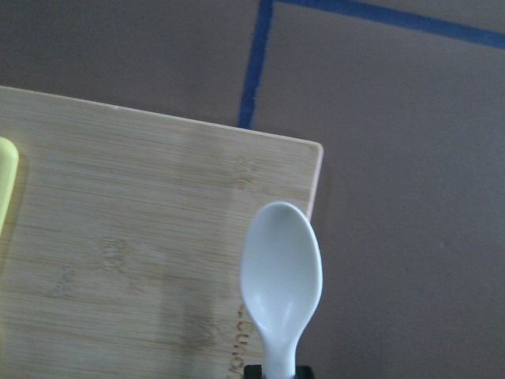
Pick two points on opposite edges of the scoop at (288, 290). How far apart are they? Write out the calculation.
Actual size ≈ 3.4 cm
Edge pixels: (241, 290), (321, 290)
Size in the image = 321 − 241 = 80 px
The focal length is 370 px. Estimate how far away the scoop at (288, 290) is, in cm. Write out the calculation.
Depth = focal length × actual size ÷ size in the image = 370 × 3.4 ÷ 80 = 15.7 cm
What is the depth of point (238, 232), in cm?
21.2
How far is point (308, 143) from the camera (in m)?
0.215
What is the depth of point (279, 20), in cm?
22.7
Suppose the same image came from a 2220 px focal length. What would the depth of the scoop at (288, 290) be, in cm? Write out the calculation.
Depth = focal length × actual size ÷ size in the image = 2220 × 3.4 ÷ 80 = 94.3 cm
